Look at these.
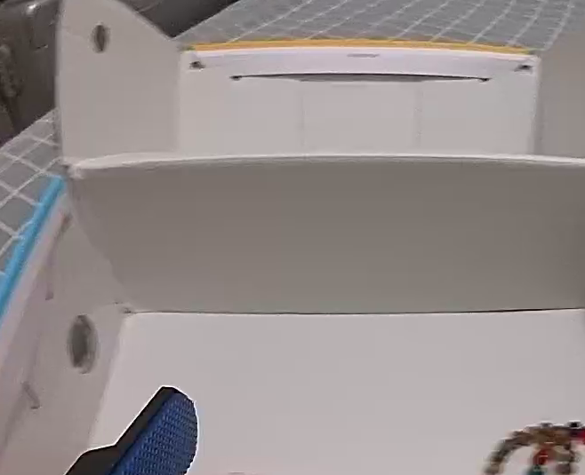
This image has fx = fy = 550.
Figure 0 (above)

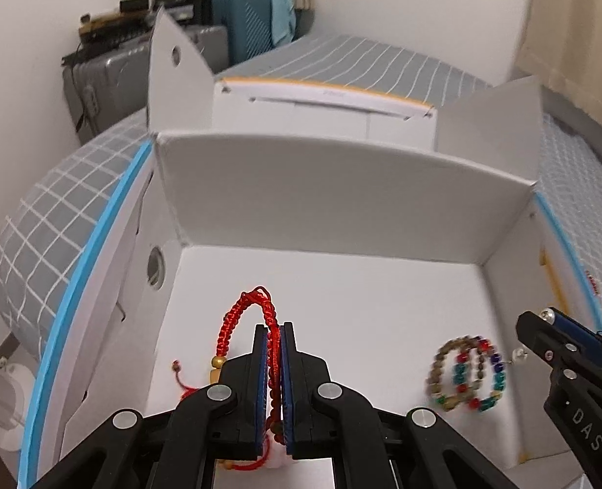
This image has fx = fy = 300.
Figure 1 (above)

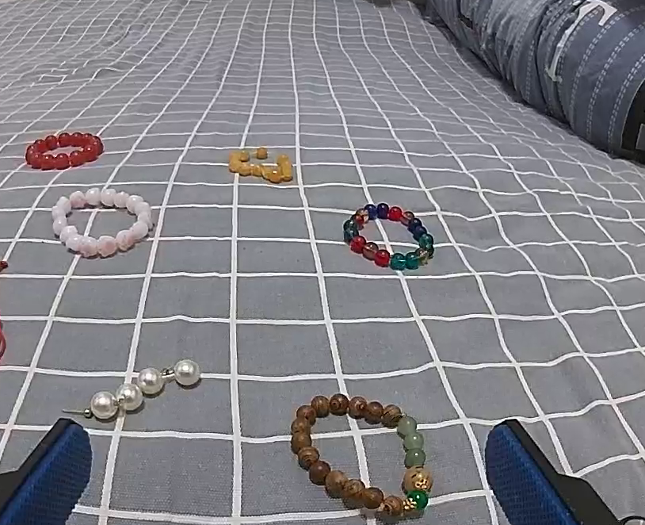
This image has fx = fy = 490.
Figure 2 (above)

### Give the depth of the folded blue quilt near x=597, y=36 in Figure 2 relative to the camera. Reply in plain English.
514 mm.

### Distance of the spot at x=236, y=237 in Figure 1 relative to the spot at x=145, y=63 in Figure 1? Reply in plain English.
Roughly 579 mm.

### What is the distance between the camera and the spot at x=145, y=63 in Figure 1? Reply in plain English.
Somewhere near 538 mm.

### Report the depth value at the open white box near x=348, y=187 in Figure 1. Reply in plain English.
It's about 231 mm away.

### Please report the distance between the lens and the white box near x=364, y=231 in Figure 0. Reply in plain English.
Its depth is about 303 mm.

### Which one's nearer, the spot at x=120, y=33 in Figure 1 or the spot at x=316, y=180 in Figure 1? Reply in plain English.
The nearer one is the spot at x=316, y=180 in Figure 1.

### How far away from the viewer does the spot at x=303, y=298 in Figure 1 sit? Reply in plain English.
It's roughly 254 mm from the lens.

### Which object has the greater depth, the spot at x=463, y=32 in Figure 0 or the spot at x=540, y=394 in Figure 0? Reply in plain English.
The spot at x=463, y=32 in Figure 0 sits farther back.

